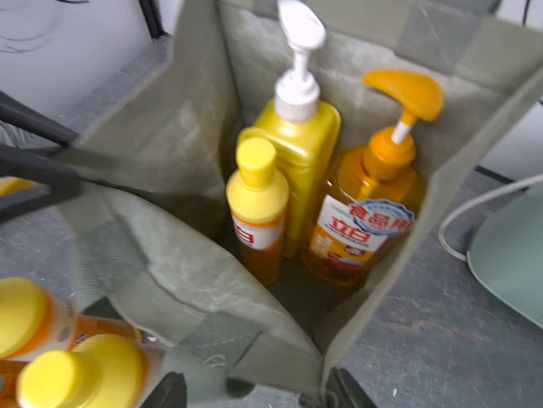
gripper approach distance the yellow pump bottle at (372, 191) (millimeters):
154
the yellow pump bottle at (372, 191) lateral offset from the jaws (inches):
4 to the right
